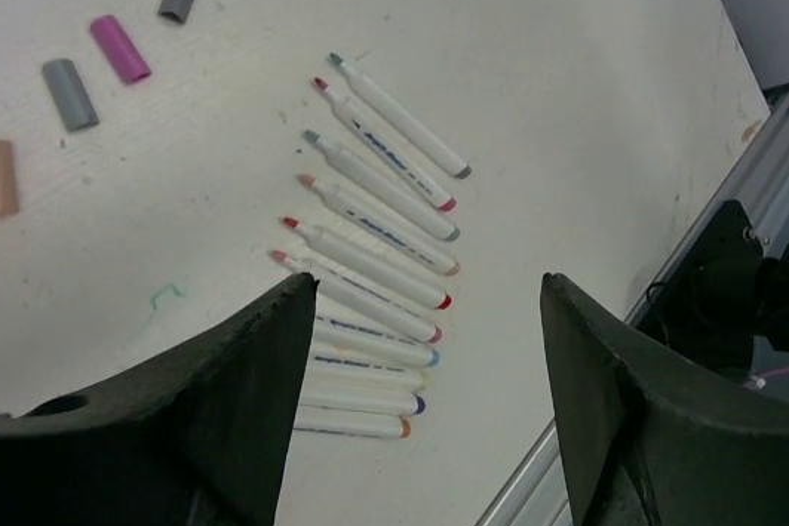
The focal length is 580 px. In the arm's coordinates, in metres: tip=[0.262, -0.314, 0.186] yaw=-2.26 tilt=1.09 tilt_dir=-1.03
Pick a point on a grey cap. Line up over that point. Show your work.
Grey cap: pixel (61, 76)
Where the gripper would land: (254, 273)
Error right in the picture: about -0.090 m
Error up in the picture: about 0.085 m
Picture right, in the arm's axes = (cos(yaw), sin(yaw)) = (cos(-2.26), sin(-2.26)) = (-0.636, -0.772)
Picture up, in the arm's axes = (-sin(yaw), cos(yaw)) = (0.772, -0.636)
Move = error right * picture right + error up * picture up = -0.090 * (-0.636, -0.772) + 0.085 * (0.772, -0.636) = (0.123, 0.015) m
Goal = tip + move = (0.262, -0.314) + (0.123, 0.015) = (0.385, -0.299) m
Distance to move = sqrt(0.123^2 + 0.015^2) = 0.124 m
Lined up already (within 0.02 m)? 0.124 >= 0.02, so no
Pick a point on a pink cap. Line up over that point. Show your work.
Pink cap: pixel (107, 30)
Where the gripper would land: (254, 273)
Error right in the picture: about -0.075 m
Error up in the picture: about 0.111 m
Picture right, in the arm's axes = (cos(yaw), sin(yaw)) = (cos(-2.26), sin(-2.26)) = (-0.636, -0.772)
Picture up, in the arm's axes = (-sin(yaw), cos(yaw)) = (0.772, -0.636)
Move = error right * picture right + error up * picture up = -0.075 * (-0.636, -0.772) + 0.111 * (0.772, -0.636) = (0.133, -0.013) m
Goal = tip + move = (0.262, -0.314) + (0.133, -0.013) = (0.395, -0.327) m
Distance to move = sqrt(0.133^2 + (-0.013)^2) = 0.134 m
Lined up already (within 0.02 m)? 0.134 >= 0.02, so no
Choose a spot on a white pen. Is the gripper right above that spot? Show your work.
White pen: pixel (364, 86)
Where the gripper would land: (254, 273)
Error right in the picture: about 0.055 m
Error up in the picture: about 0.108 m
Picture right, in the arm's axes = (cos(yaw), sin(yaw)) = (cos(-2.26), sin(-2.26)) = (-0.636, -0.772)
Picture up, in the arm's axes = (-sin(yaw), cos(yaw)) = (0.772, -0.636)
Move = error right * picture right + error up * picture up = 0.055 * (-0.636, -0.772) + 0.108 * (0.772, -0.636) = (0.048, -0.111) m
Goal = tip + move = (0.262, -0.314) + (0.048, -0.111) = (0.310, -0.425) m
Distance to move = sqrt(0.048^2 + (-0.111)^2) = 0.121 m
Lined up (within 0.02 m)? 0.121 >= 0.02, so no
